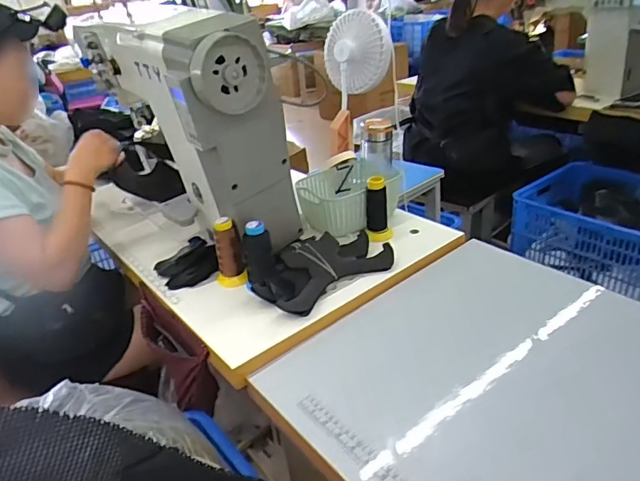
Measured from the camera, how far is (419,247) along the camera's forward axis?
93.7cm

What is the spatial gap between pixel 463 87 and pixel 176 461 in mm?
1561

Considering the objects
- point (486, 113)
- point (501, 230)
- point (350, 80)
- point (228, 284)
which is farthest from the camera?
point (501, 230)

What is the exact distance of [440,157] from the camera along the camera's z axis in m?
1.676

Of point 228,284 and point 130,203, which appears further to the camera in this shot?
point 130,203

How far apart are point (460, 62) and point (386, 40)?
558 mm

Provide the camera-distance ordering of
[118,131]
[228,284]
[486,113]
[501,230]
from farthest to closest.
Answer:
[501,230] → [486,113] → [118,131] → [228,284]

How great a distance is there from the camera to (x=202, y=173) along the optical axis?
0.840 m

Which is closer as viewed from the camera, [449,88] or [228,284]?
[228,284]

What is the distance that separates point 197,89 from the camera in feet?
2.190

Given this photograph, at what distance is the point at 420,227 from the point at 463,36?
909mm

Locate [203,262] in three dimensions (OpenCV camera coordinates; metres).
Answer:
(-0.215, 0.041, 0.879)

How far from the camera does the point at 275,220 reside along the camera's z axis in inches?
34.24

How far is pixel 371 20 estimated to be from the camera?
3.683 feet

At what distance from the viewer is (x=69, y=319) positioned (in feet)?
3.143

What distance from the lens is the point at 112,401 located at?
1.867 feet

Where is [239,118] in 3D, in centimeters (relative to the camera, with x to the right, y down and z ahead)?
(-12.2, -18.5, 72.3)

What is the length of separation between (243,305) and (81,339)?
0.401 m

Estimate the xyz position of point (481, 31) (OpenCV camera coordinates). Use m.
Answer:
(0.524, -0.676, 1.549)

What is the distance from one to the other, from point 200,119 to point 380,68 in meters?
0.597

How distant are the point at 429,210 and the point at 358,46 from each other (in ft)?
1.572

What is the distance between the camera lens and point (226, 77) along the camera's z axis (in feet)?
2.238
